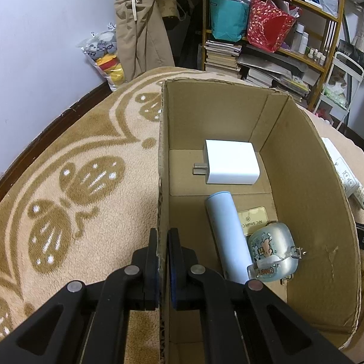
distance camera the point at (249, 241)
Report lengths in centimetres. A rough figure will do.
17 centimetres.
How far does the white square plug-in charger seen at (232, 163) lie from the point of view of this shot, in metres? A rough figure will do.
0.21 metres.
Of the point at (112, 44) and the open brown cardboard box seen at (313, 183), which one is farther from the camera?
The point at (112, 44).
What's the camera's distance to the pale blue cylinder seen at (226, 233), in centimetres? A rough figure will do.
17 centimetres.
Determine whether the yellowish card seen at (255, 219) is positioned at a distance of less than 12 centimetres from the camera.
No.
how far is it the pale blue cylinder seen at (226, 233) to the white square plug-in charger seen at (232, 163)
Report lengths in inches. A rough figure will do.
3 inches.
